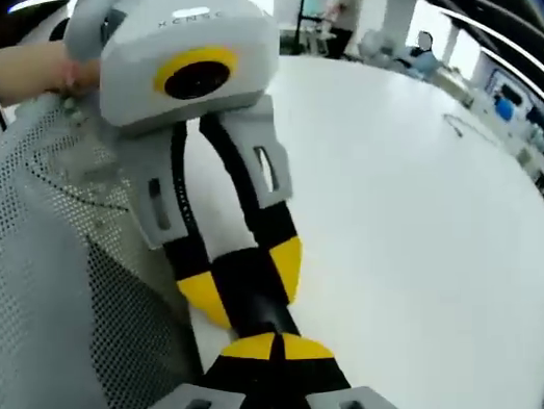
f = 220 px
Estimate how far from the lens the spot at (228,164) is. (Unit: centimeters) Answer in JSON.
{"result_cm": 12.0}
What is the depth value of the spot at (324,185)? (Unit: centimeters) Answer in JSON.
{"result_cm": 21.7}
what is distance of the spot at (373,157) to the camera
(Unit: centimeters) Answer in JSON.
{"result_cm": 25.8}
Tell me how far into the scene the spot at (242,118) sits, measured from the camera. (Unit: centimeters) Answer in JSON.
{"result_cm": 10.7}
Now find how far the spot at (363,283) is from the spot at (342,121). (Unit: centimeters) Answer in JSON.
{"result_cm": 25.0}
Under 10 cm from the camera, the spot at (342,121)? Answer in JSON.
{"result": false}
